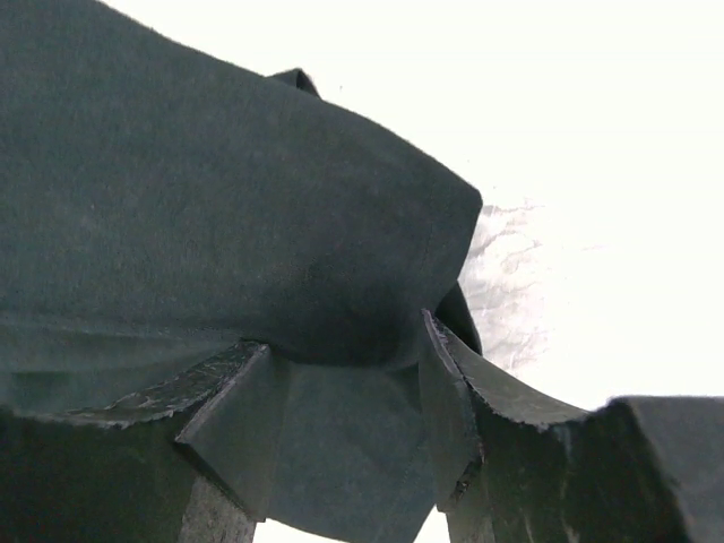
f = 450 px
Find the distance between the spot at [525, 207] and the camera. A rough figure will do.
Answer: 7in or so.
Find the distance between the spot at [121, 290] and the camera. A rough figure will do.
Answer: 6in or so.
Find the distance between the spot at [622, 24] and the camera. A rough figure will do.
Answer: 7in or so.
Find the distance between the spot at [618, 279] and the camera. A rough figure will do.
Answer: 8in or so.
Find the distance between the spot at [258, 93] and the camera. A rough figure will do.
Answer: 6in or so.
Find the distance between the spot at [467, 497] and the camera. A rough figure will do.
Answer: 3in or so.
